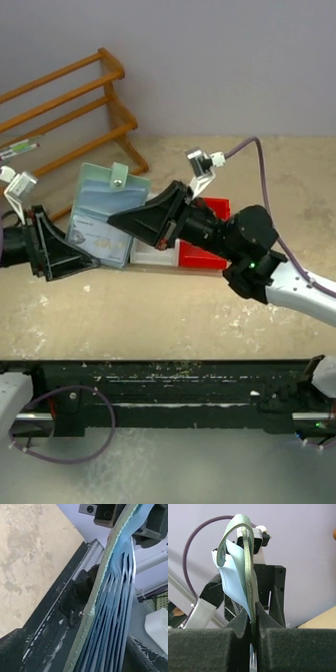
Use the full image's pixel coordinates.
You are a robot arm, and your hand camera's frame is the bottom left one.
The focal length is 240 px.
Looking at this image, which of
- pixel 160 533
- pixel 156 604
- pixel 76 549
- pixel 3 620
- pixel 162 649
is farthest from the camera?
pixel 156 604

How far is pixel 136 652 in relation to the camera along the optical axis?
0.333 feet

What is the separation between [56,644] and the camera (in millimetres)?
588

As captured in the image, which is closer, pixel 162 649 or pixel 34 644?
pixel 34 644

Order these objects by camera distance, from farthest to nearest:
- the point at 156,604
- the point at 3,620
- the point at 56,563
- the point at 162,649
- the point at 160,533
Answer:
the point at 156,604 > the point at 162,649 > the point at 56,563 > the point at 3,620 > the point at 160,533

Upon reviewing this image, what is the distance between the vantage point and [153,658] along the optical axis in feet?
0.308

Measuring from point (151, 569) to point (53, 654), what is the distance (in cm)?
54.8

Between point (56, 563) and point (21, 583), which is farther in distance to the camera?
point (56, 563)

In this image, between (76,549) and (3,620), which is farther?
(76,549)

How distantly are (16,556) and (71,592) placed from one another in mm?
185

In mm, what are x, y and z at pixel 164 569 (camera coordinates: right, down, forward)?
(312, -72, 912)

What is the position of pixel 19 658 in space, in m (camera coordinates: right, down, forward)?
(-0.037, 0.041, 0.135)

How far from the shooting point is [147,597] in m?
0.982

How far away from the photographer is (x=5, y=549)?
23.70 inches

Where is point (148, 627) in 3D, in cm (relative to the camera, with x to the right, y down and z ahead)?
(25.0, 15.6, 91.4)

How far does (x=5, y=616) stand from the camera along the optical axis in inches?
20.64

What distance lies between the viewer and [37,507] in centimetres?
76.4

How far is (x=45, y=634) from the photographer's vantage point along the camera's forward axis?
580mm

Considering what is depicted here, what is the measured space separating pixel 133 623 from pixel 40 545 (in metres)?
0.443

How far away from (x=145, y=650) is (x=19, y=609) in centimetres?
49.1

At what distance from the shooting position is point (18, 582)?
0.589 metres

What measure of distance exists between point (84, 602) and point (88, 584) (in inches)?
2.47

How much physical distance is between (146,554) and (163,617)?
17.86 inches
